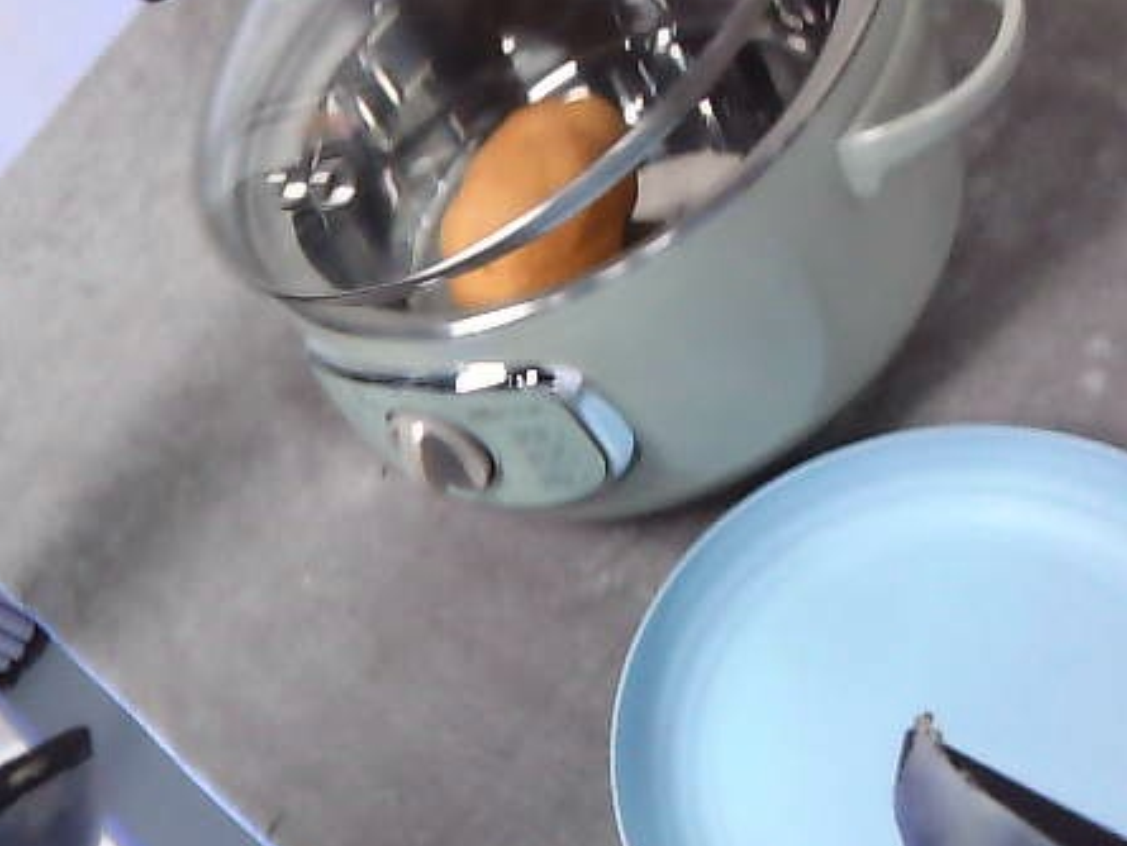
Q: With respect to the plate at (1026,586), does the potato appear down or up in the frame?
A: Up
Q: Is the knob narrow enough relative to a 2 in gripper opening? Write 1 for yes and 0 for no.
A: 1
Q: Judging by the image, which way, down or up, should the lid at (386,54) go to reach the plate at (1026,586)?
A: Down
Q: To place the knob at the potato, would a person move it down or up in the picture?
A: Up
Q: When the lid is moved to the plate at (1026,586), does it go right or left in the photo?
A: Right
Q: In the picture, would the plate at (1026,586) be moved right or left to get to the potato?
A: Left
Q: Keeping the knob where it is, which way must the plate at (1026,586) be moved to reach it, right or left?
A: Left
